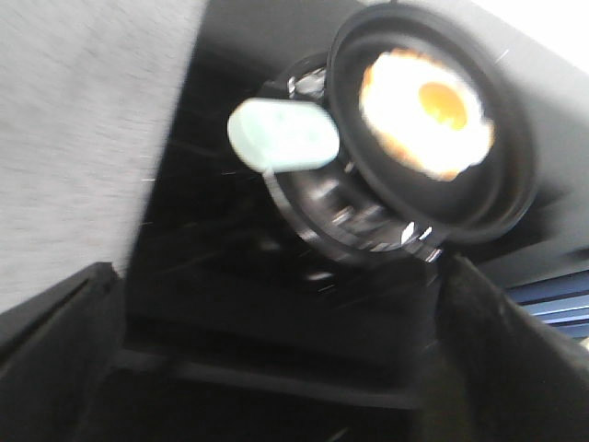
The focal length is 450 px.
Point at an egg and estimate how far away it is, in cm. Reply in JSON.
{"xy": [421, 112], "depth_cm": 30.3}
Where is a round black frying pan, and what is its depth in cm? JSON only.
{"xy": [475, 207], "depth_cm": 30.2}
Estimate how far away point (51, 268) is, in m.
0.24
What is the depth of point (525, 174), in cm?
31.5
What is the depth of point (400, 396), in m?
0.31
